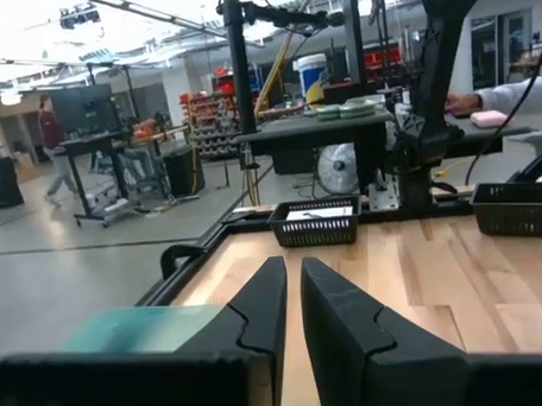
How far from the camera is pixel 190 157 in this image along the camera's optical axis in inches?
177.60

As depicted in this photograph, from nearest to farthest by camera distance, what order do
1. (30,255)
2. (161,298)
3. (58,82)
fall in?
(161,298) → (30,255) → (58,82)

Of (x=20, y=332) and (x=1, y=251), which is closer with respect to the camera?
(x=20, y=332)

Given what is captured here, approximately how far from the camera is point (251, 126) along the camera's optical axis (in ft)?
3.79

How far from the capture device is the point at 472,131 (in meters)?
1.04

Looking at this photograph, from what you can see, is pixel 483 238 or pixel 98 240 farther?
pixel 98 240

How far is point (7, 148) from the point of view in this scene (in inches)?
194.05

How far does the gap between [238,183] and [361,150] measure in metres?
3.74

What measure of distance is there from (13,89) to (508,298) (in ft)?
19.06

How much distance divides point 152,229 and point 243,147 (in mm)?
2707

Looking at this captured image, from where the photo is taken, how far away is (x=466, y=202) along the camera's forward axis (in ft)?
2.20

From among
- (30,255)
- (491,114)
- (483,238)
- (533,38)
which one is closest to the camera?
(483,238)

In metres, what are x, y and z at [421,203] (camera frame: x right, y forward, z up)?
(0.264, 0.686, -0.001)

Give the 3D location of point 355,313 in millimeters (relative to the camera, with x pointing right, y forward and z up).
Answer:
(16, 72, -21)

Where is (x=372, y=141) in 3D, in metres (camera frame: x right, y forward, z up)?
(0.273, 1.051, 0.165)

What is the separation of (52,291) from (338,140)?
8.194ft

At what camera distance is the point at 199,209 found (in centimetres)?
399.8

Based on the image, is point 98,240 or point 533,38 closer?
point 98,240

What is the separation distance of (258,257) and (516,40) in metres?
4.84

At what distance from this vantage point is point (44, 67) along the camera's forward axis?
15.706 ft

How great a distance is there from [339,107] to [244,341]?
110.0cm

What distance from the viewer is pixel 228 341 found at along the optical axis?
60 millimetres

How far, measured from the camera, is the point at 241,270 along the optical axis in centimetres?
60.3
